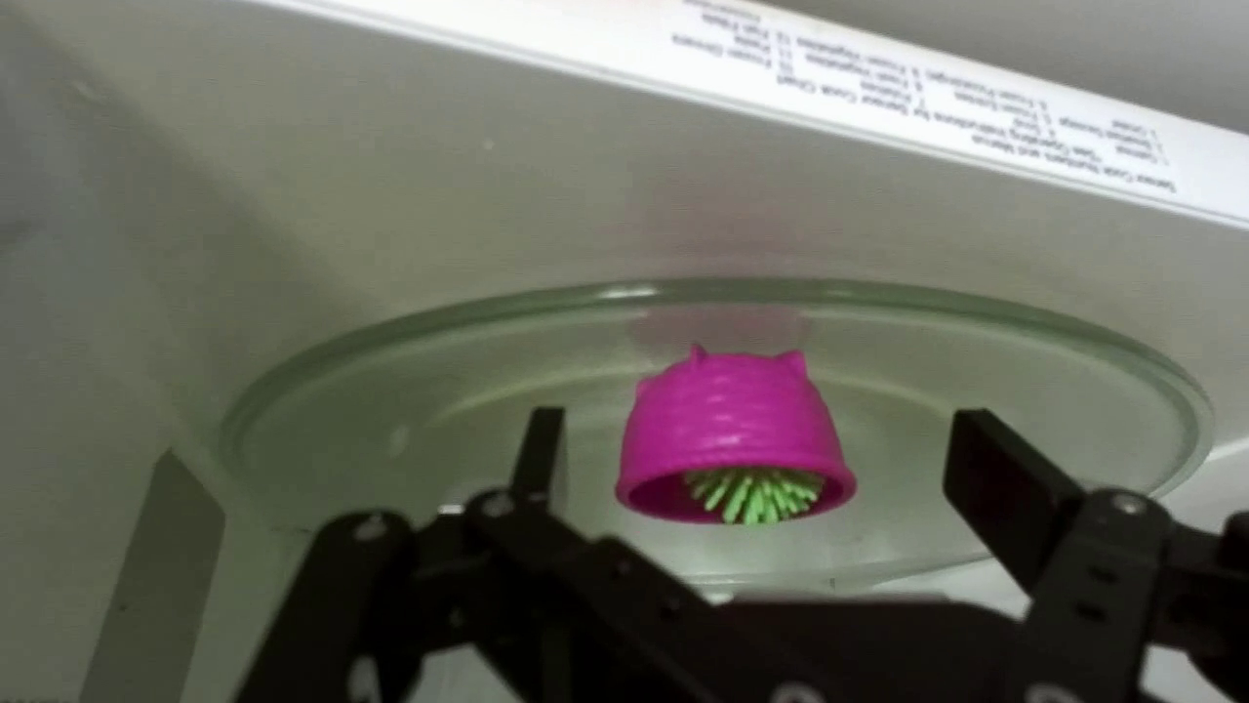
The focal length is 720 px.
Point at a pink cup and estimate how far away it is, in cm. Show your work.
Location: (733, 415)
Edges: (625, 430), (839, 442)
Span in the image = sqrt((839 - 625)^2 + (442 - 430)^2) = 214 px
True span ≈ 5.4 cm
Distance from the camera = focal length * true span / span in the image = 720 * 5.4 / 214 = 18.2 cm
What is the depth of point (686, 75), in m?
0.14
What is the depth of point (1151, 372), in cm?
20.0
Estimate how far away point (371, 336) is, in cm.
18.8
